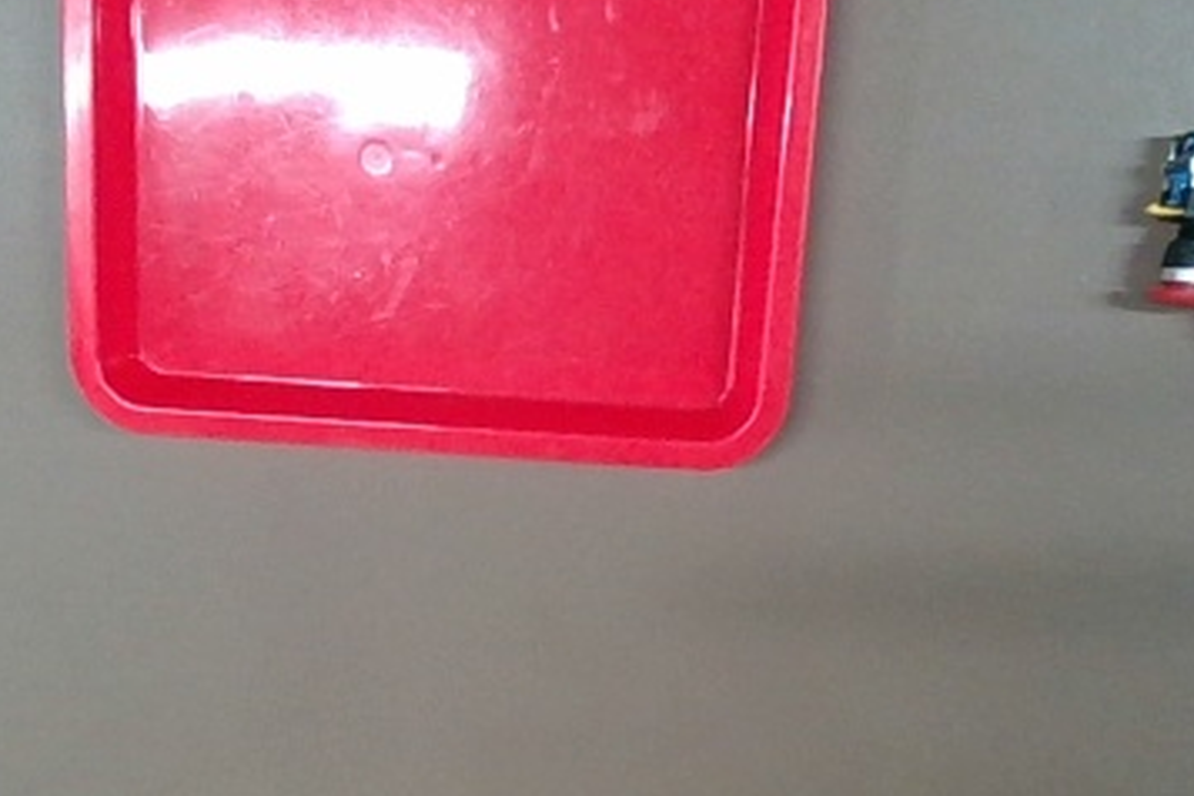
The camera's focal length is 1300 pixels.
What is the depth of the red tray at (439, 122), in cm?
58.1
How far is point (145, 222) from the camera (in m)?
0.615
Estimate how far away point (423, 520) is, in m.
0.643
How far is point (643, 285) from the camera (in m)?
0.611
